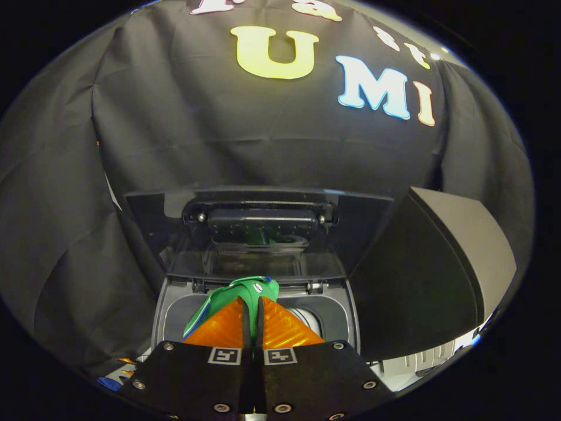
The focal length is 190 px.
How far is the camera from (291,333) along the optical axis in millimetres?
83

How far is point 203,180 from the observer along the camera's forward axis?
2.032ft

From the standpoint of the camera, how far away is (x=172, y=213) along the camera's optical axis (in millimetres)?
211

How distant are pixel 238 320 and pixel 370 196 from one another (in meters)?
0.213

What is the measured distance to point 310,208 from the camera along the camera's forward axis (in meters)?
0.230

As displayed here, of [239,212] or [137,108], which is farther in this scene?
[137,108]

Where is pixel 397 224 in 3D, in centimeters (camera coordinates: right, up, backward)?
(22.7, -2.8, -31.8)

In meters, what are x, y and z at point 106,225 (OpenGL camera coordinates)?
(-0.570, -0.052, -0.433)

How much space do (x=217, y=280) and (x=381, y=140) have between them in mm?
829

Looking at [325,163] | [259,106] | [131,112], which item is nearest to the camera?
[131,112]

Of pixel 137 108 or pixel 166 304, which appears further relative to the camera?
pixel 137 108

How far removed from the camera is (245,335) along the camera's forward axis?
7.9cm

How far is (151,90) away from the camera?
365mm

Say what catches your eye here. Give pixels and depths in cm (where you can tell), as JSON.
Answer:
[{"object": "lid", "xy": [259, 225], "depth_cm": 22.5}, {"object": "green garment", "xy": [245, 290]}, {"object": "drum", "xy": [307, 318], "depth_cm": 32.8}, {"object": "washing machine", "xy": [341, 318], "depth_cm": 29.6}, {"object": "dark slanted panel", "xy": [440, 256]}]

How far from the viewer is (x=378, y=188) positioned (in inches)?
32.28

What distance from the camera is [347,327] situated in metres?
0.275

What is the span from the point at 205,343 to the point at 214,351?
0.047ft

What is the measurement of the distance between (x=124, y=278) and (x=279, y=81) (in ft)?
3.267
